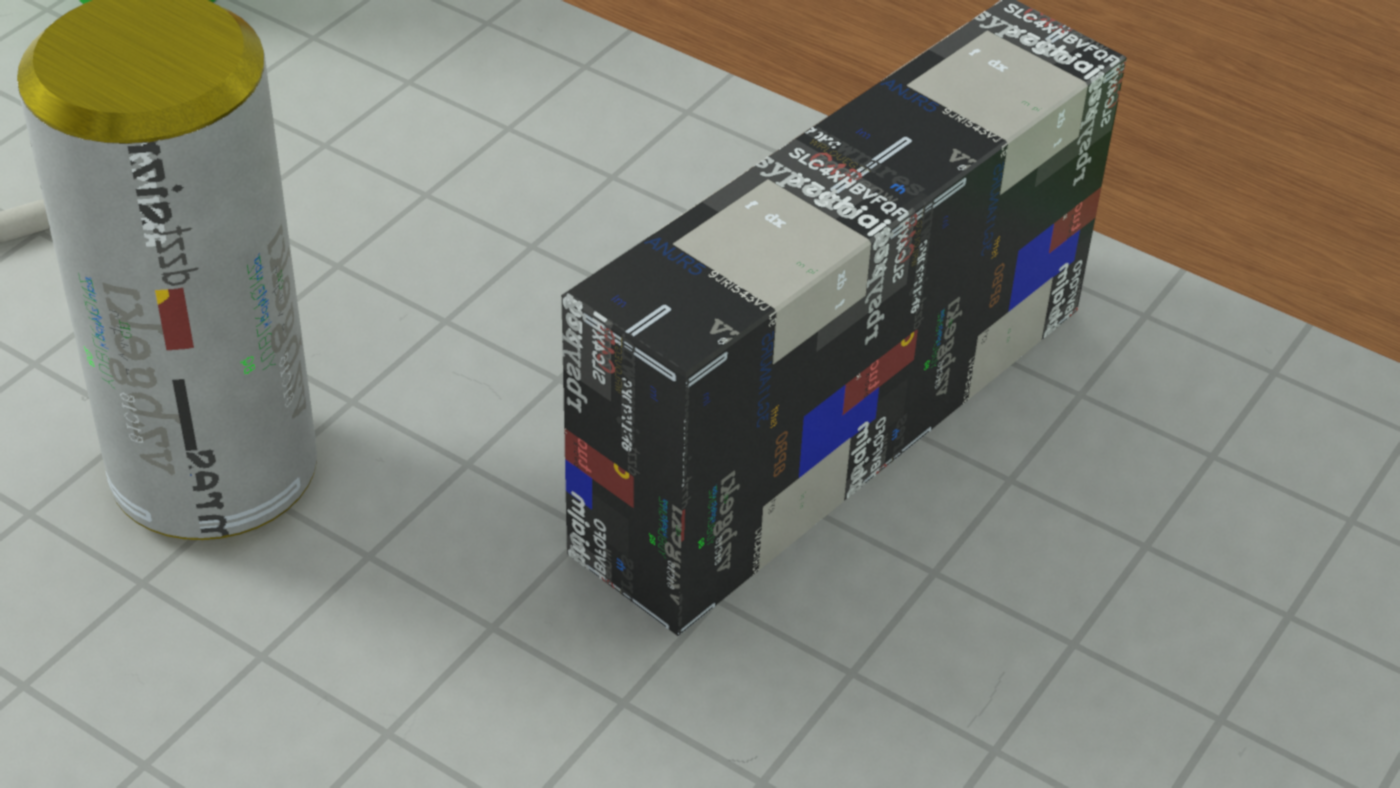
Q1. Give the depth of the point at (574,321) relative to the camera.
[1] 28.4 cm
[2] 50.8 cm
A1. [2] 50.8 cm

Q2. Estimate depth: the can at (174,259).
[1] 96.8 cm
[2] 25.7 cm
[3] 49.9 cm
A2. [3] 49.9 cm

Q3. Compute the depth of the point at (1166,85) in camera coordinates.
[1] 318.6 cm
[2] 483.4 cm
[3] 209.9 cm
[4] 733.6 cm
A3. [3] 209.9 cm

Q4. camera to the box at (829,308) distance pls
[1] 52.2 cm
[2] 30.7 cm
A4. [1] 52.2 cm

Q5. i need the depth for the point at (436,526)
[1] 37.5 cm
[2] 57.4 cm
[3] 24.5 cm
A5. [2] 57.4 cm

